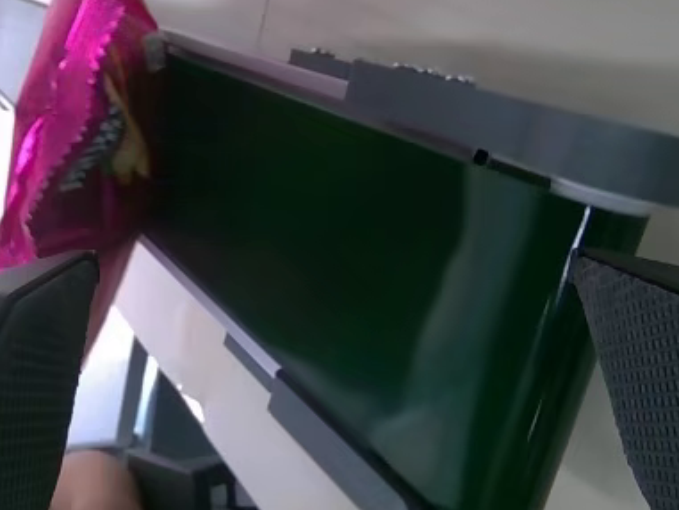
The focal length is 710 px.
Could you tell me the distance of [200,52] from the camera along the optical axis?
240 millimetres

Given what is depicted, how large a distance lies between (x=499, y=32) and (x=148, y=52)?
126mm

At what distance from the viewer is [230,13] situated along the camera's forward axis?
382 mm

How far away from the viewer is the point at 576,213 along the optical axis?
0.129 meters

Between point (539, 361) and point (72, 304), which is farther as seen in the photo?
point (539, 361)

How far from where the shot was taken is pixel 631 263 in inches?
3.90

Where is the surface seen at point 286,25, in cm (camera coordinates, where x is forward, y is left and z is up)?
(33.7, 2.6, 11.2)

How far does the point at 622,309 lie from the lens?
9.5 centimetres

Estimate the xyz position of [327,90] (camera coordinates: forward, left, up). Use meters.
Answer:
(0.194, 0.004, 0.046)

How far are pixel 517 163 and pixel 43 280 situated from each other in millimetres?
88

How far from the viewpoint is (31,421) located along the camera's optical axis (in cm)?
7.5

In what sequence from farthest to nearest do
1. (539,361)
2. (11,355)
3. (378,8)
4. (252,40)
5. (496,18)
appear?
(252,40) → (378,8) → (496,18) → (539,361) → (11,355)

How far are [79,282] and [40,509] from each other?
0.098ft

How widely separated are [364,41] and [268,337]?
13.9cm

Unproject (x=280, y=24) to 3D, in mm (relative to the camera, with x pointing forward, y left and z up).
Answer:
(340, 29, 114)

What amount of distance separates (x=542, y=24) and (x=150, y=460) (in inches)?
24.32

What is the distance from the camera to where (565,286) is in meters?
0.131

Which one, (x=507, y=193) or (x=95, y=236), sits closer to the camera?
(x=507, y=193)

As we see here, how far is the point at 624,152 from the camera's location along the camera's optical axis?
12.0cm

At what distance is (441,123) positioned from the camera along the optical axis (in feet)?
0.493

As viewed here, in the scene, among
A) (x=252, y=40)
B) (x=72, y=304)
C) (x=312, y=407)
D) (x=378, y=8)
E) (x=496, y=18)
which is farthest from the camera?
(x=252, y=40)

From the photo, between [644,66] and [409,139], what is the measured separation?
7.9 cm

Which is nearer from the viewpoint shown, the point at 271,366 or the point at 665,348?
the point at 665,348
